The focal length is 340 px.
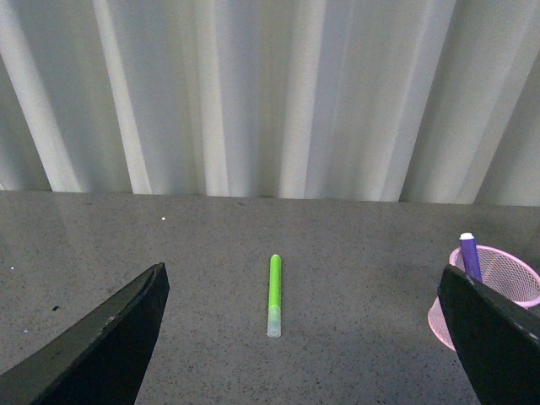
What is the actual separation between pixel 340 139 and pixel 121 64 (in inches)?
15.59

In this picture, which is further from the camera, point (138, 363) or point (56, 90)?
point (56, 90)

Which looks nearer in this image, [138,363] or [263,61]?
[138,363]

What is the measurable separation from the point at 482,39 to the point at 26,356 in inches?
29.59

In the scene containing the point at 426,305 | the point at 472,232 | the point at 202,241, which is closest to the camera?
the point at 426,305

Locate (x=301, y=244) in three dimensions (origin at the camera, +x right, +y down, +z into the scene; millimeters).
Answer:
(51, 60, 546)

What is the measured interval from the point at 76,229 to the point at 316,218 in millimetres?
413

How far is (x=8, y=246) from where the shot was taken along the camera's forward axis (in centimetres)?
51.7

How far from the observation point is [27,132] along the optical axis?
0.63 m

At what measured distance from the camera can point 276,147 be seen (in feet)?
2.11

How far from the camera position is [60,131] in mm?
595

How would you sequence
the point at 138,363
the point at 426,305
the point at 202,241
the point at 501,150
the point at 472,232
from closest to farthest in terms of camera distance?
the point at 138,363 → the point at 426,305 → the point at 202,241 → the point at 472,232 → the point at 501,150

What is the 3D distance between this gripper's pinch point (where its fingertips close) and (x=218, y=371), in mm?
302

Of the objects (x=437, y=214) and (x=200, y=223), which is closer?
(x=200, y=223)

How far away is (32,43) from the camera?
1.682 feet

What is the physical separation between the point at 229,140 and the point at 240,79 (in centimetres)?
10.4

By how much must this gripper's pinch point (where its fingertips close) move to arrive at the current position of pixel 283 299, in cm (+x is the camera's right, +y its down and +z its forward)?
(0.8, 10.0, 34.2)

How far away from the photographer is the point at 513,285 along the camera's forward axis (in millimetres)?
381

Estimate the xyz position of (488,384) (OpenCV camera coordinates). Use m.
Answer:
(0.052, 0.043, 0.080)

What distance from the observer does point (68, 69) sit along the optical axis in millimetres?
557

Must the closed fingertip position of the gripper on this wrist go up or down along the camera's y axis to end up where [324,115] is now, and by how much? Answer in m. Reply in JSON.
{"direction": "up", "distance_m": 0.181}

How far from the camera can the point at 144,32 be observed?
51.7 cm

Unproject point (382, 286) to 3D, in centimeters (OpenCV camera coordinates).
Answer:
(15.8, 11.1, 47.2)

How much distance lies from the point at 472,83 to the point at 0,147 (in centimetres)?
85.6

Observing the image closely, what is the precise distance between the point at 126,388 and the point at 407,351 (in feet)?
1.25

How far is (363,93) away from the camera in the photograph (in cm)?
59.6

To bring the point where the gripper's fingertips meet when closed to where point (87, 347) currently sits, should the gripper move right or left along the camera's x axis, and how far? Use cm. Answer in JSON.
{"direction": "left", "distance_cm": 4.4}
